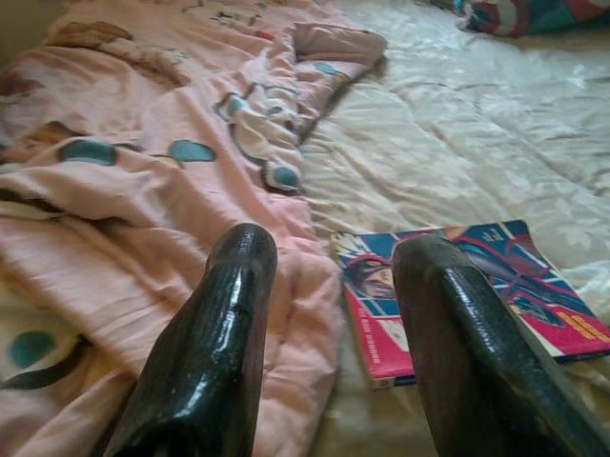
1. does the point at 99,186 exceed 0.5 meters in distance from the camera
No.
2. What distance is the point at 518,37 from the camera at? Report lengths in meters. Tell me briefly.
From the viewpoint of this photo, the point at 518,37 is 0.970 meters away.
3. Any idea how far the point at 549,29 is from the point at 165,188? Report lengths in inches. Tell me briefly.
Measured in 3D, the distance from the point at 549,29 to the point at 165,188 is 43.6 inches.
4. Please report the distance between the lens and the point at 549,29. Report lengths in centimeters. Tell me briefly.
In camera coordinates, the point at 549,29 has a depth of 97.7 centimeters.
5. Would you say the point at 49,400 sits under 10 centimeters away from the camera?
No.
